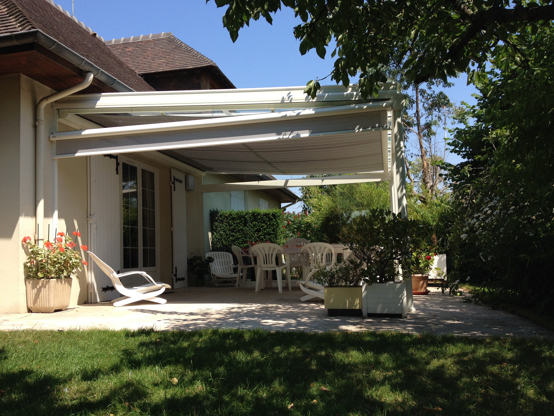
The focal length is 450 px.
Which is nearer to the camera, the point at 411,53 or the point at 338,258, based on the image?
the point at 411,53

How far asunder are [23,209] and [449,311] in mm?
5804

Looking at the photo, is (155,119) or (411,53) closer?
(411,53)

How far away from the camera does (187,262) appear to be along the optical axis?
1086 centimetres

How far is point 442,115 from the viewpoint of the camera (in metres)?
21.9

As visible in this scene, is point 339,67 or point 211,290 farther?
point 211,290

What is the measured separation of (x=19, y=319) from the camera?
17.7 feet

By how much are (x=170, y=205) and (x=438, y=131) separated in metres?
16.1

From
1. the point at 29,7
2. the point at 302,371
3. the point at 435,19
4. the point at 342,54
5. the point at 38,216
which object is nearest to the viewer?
the point at 302,371

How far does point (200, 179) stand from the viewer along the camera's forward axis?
1182 centimetres

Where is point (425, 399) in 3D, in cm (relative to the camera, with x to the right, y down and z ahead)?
(85, 109, 257)

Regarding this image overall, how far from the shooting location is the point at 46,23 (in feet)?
24.1

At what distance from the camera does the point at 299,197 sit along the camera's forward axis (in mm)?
23141

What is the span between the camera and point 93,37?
1084cm

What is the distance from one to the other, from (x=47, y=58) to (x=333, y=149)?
4301 mm

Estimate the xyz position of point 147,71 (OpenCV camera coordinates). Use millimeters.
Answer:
(-3502, -3686, 12180)

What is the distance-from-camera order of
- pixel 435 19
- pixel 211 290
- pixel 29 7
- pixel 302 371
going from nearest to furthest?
1. pixel 302 371
2. pixel 435 19
3. pixel 29 7
4. pixel 211 290

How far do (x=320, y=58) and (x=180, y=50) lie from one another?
10.1 meters

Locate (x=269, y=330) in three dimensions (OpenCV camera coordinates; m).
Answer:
(-0.07, 1.23, 4.54)

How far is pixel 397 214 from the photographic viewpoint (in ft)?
18.1

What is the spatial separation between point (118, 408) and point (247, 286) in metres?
8.03

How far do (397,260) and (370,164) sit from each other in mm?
3846

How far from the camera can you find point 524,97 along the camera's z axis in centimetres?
397
